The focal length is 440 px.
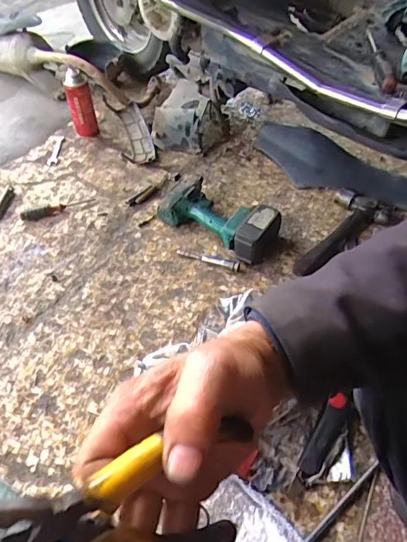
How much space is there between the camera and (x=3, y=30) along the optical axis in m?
1.262

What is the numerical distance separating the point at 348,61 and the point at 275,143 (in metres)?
0.315

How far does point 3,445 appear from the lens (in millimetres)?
670

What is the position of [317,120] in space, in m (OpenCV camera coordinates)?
(0.228, -0.301, 0.869)

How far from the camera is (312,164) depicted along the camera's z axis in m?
1.041

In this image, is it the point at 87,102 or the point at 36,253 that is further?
the point at 87,102

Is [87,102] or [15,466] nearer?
[15,466]

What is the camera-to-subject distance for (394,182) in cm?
102.5

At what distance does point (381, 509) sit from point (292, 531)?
0.136 m

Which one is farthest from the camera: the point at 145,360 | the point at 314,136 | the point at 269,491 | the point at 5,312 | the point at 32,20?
the point at 32,20

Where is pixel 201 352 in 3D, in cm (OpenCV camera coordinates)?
(-0.1, 4.0, 21.5)

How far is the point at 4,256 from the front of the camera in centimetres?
90.7

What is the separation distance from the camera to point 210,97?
3.763ft

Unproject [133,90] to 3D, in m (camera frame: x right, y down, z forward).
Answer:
(-0.211, -0.545, 1.314)

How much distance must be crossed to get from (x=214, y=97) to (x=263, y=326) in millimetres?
992

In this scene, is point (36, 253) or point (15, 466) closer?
point (15, 466)

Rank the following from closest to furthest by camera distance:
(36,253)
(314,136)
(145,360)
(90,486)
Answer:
(90,486)
(145,360)
(36,253)
(314,136)

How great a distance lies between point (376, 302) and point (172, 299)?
1.920 ft

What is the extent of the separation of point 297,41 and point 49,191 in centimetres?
62.9

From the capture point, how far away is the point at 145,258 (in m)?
0.905

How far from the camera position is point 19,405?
708 millimetres

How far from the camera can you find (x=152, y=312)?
821 mm

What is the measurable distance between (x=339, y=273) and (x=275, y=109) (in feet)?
3.561
